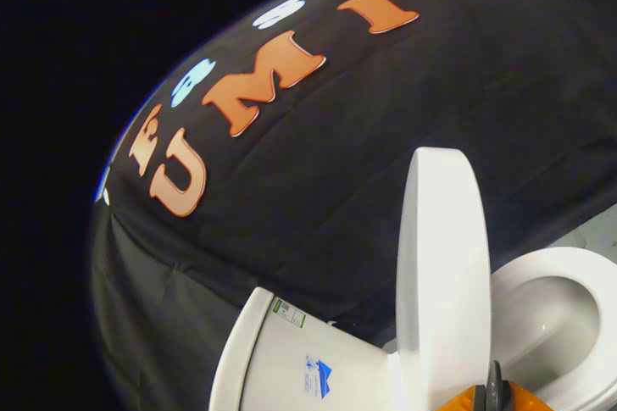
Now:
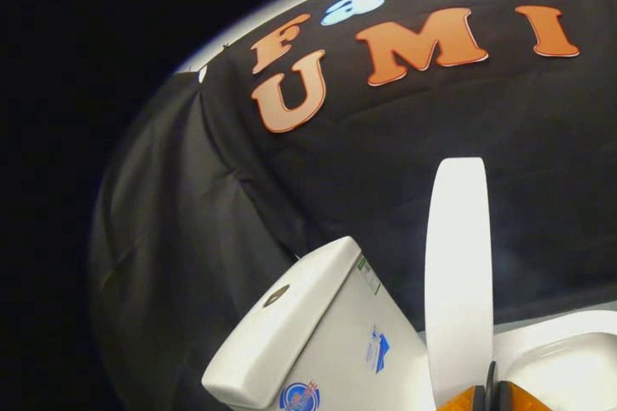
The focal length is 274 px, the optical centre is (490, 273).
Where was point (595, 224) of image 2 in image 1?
[517, 164]
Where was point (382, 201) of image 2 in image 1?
[304, 228]
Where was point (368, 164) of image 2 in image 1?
[274, 202]
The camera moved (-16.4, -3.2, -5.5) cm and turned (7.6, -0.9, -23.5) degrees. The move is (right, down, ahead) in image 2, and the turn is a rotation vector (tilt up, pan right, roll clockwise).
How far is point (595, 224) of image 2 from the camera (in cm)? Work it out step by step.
Same point in image 1: (517, 164)
Lens distortion: too large to triangulate
Estimated depth ~ 106.2 cm
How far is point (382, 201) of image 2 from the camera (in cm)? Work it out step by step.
Same point in image 1: (304, 228)
Lens distortion: too large to triangulate
Estimated depth ~ 91.5 cm
